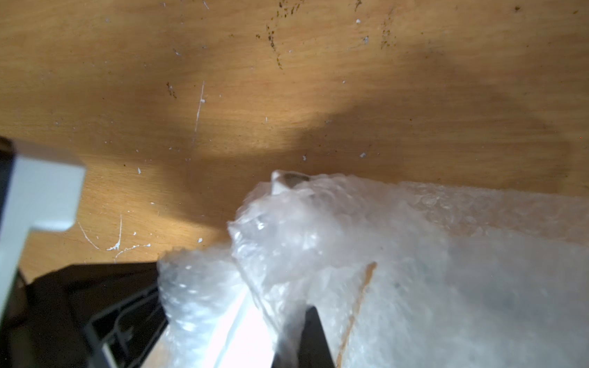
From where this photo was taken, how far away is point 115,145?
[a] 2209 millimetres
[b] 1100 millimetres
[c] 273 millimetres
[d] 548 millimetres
c
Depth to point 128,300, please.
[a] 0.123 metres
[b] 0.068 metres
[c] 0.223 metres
a
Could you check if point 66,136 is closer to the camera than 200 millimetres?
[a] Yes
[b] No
b
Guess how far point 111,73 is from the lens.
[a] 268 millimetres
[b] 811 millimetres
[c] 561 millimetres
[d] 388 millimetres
a
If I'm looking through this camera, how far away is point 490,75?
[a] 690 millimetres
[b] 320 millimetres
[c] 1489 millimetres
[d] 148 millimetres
d
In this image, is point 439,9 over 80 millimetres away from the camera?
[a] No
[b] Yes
b
